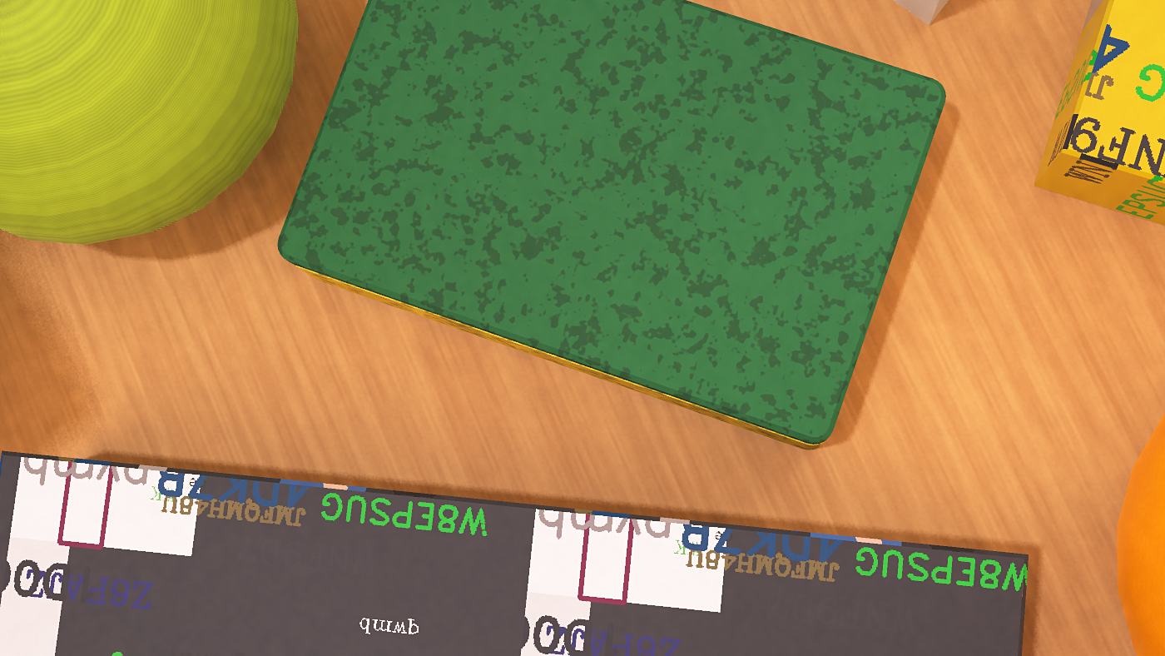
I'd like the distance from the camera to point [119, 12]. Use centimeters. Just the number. 28.4
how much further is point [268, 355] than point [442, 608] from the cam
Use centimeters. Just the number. 4.8
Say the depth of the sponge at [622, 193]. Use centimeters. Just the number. 31.9
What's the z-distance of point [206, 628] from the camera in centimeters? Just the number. 30.3
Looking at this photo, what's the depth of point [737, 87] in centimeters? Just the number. 32.0
